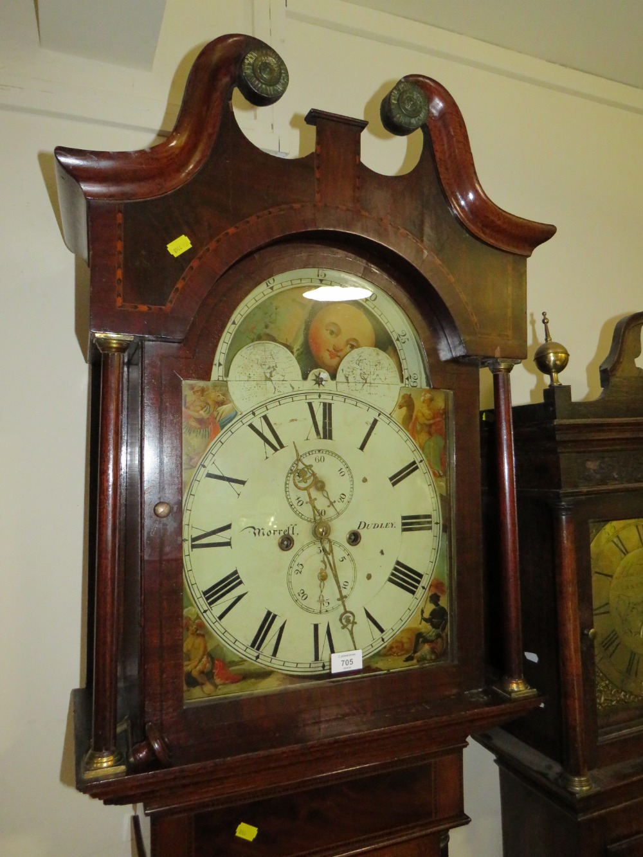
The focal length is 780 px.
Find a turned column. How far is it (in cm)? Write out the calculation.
Location: (107, 560)
Opposite edges: (104, 776), (114, 333)
Span in pixels = √((114 - 104)² + (776 - 333)²) = 443 px
Physical span ≈ 46.2 cm
Depth = focal length × physical span / span in pixels = 780 × 46.2 / 443 = 81.3 cm
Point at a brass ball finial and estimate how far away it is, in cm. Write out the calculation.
Location: (550, 355)
Opposite edges: (544, 312), (555, 386)
Span in pixels = √((555 - 544)² + (386 - 312)²) = 75 px
Physical span ≈ 10.4 cm
Depth = focal length × physical span / span in pixels = 780 × 10.4 / 75 = 108.2 cm
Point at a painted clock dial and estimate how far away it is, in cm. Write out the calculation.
Location: (313, 491)
Opposite edges: (299, 679), (330, 272)
Span in pixels = √((330 - 299)² + (679 - 272)²) = 408 px
Physical span ≈ 48.8 cm
Depth = focal length × physical span / span in pixels = 780 × 48.8 / 408 = 93.3 cm
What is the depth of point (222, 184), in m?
0.882
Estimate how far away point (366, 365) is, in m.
0.974
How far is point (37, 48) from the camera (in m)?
1.100
